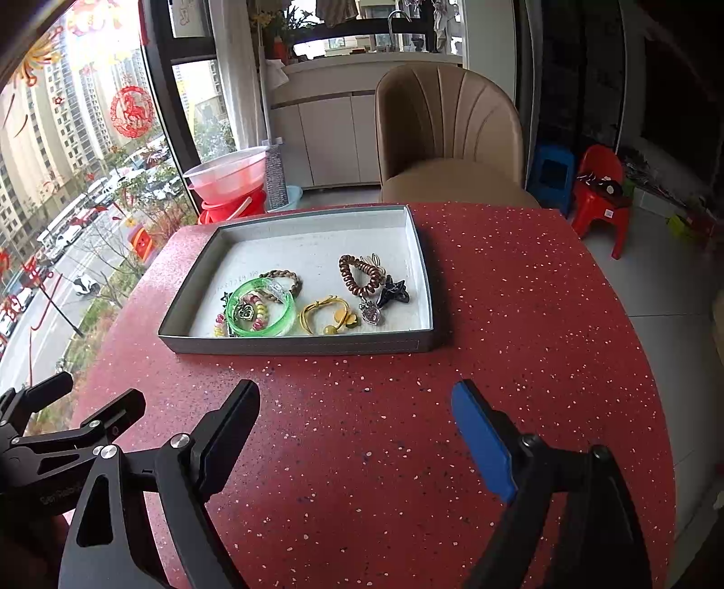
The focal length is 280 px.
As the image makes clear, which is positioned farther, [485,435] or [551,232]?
[551,232]

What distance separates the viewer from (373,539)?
0.490 feet

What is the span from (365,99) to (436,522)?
159.8 cm

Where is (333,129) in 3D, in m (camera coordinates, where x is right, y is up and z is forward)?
(-0.116, 0.985, 1.299)

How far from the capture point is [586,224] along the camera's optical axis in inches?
42.47

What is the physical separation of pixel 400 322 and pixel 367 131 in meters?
1.423

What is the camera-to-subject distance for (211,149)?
1.202m

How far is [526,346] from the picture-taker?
0.238 m

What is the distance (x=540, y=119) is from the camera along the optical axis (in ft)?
3.712

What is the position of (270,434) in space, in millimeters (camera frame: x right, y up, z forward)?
(-71, -105, 212)

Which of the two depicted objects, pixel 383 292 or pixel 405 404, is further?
pixel 383 292

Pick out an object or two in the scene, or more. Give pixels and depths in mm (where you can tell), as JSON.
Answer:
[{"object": "grey shallow tray", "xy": [298, 345], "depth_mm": 242}, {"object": "heart charm", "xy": [370, 313], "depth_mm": 277}, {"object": "yellow hair tie", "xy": [326, 314]}, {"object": "brown spiral hair tie", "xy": [359, 274]}, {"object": "green bangle", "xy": [260, 307]}, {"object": "tan chair", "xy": [452, 145], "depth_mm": 854}]

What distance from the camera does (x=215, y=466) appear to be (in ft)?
0.227

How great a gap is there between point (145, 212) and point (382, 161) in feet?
3.064

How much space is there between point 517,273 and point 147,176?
1.273 metres

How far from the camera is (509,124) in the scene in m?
0.660

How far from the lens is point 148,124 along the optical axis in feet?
2.374

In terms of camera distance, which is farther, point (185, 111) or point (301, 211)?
point (185, 111)
